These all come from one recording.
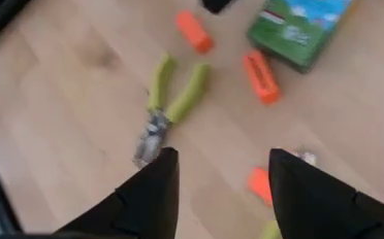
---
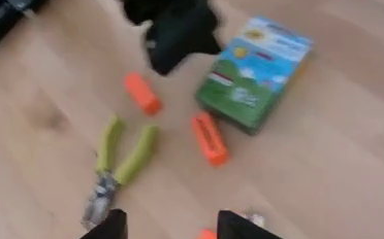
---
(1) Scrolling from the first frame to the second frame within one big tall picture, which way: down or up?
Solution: Up.
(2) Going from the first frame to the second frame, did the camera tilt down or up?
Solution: Up.
